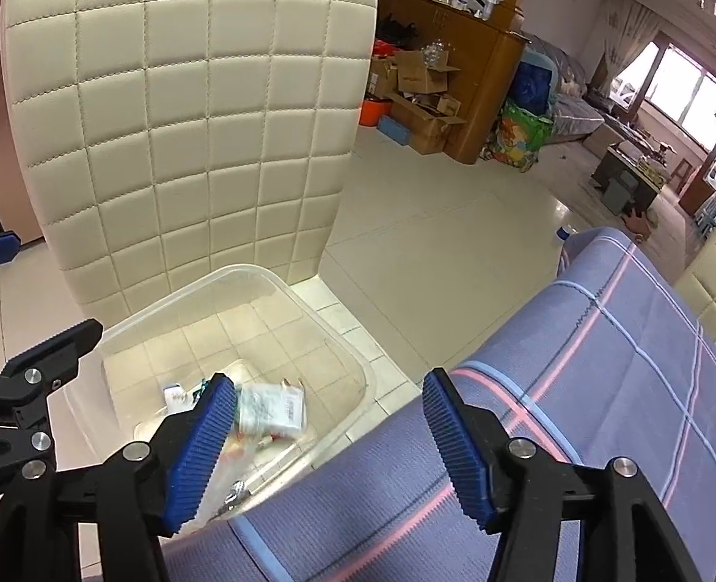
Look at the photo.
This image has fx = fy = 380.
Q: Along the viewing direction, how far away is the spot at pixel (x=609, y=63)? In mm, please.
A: 3783 millimetres
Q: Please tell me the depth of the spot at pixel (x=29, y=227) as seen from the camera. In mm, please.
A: 964 millimetres
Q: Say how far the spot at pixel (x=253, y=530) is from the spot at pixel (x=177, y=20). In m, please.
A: 0.376 metres
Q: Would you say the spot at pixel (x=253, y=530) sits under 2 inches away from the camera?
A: No
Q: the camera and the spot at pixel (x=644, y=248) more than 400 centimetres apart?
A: No
